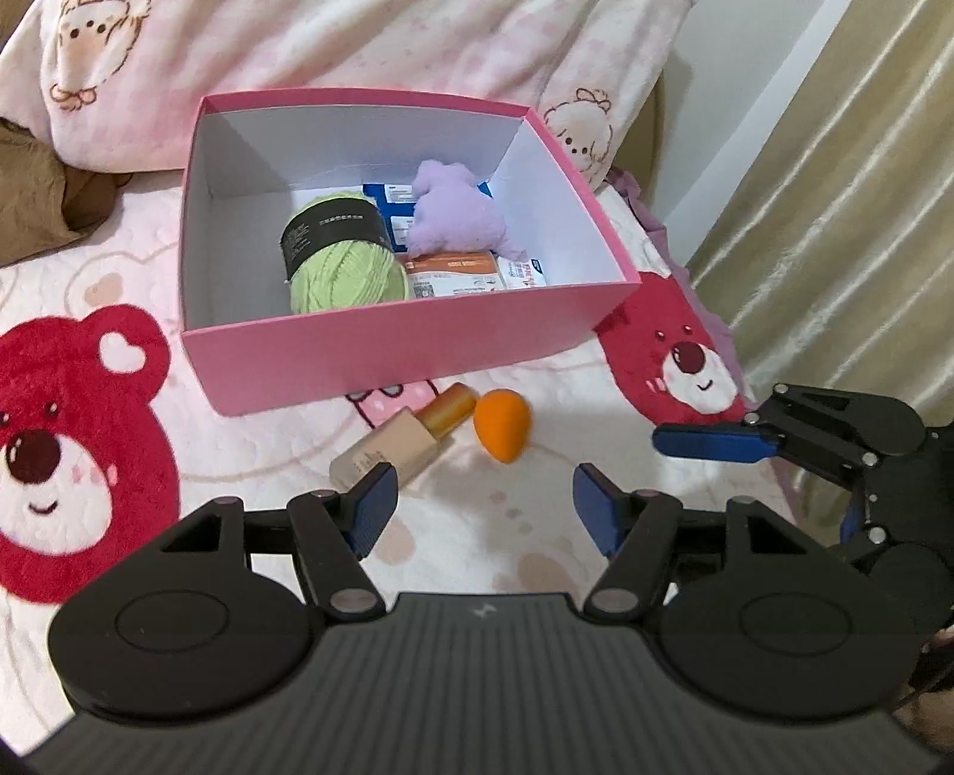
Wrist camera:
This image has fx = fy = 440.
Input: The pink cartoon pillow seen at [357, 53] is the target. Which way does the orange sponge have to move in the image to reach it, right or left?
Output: left
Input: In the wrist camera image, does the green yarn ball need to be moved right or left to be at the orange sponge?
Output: right
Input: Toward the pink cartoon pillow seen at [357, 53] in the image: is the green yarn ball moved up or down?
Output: up
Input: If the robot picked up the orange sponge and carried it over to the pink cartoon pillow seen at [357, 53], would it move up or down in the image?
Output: up
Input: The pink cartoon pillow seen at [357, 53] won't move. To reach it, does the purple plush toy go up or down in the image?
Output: up
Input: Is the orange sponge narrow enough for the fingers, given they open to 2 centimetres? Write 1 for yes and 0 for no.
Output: 0
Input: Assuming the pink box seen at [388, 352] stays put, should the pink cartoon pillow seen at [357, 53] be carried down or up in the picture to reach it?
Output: down
